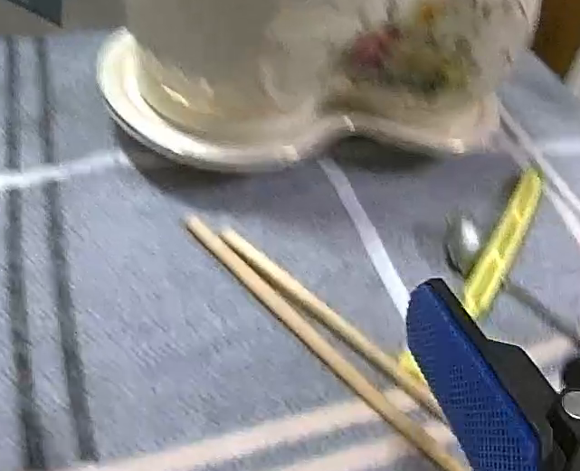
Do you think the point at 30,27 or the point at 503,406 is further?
the point at 30,27

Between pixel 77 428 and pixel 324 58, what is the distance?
13.7cm

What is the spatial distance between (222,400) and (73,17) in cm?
72.7

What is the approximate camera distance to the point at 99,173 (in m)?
0.201

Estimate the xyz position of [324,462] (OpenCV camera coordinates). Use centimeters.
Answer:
(1.2, 6.7, 15.5)

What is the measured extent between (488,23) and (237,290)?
0.130 m

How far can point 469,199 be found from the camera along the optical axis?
24.6 cm

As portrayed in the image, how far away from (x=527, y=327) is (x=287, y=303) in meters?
0.098

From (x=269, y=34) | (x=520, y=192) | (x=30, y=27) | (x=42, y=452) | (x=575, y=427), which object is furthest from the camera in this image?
(x=30, y=27)

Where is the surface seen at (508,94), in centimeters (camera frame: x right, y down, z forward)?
(13.7, -8.0, 31.6)

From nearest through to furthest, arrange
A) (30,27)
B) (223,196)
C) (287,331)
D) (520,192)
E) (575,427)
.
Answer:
(575,427), (287,331), (223,196), (520,192), (30,27)

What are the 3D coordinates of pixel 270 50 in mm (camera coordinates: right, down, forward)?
(-5, -56, 163)

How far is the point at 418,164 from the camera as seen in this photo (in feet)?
0.828

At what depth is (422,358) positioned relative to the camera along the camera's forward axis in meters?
0.115

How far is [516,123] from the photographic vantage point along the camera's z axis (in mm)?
298

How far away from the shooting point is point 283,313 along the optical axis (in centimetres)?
18.2

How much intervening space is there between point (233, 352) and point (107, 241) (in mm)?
58

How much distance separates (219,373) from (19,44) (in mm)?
181

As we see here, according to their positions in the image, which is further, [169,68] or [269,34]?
[169,68]

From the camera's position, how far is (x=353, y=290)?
198 millimetres

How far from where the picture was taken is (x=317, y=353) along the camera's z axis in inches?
6.97

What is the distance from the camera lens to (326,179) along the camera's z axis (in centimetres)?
23.2

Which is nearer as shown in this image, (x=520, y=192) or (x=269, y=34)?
(x=269, y=34)
